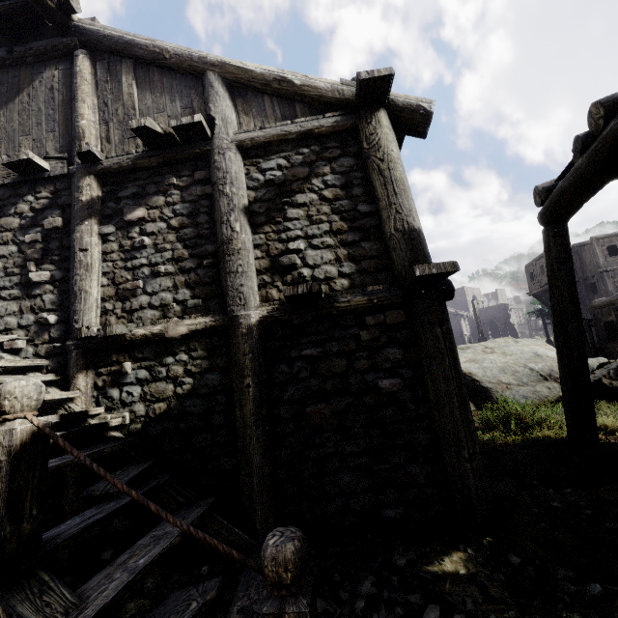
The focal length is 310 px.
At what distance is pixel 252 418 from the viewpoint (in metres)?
3.89

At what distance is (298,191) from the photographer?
15.4 feet

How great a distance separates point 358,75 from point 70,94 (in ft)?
16.8

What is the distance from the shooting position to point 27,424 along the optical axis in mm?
2189

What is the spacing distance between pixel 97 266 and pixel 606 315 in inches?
780

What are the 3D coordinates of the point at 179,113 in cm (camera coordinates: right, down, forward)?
(-221, -332, 525)

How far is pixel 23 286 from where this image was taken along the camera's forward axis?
4832mm

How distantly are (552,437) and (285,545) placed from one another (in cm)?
654

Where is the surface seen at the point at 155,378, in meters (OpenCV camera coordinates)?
(-2.13, 0.96, 4.30)

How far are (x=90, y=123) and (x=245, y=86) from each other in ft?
8.89

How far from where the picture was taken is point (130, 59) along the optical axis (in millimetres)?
5531

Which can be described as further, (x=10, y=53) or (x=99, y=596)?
(x=10, y=53)

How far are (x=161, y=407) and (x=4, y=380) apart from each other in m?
1.73

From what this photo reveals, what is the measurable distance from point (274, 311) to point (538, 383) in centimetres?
1048

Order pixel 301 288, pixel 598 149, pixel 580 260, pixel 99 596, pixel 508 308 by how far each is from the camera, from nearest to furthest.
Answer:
pixel 99 596 < pixel 301 288 < pixel 598 149 < pixel 580 260 < pixel 508 308

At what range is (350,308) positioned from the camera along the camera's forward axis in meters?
4.14

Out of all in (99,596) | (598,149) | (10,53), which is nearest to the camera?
(99,596)

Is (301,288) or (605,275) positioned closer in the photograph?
(301,288)

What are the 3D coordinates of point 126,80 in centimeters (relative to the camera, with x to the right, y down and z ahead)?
(-322, -401, 543)

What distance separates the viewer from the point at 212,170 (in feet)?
15.8

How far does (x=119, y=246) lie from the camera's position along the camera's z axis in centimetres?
483

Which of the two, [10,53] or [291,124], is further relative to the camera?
[10,53]

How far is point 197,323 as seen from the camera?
4.30 meters
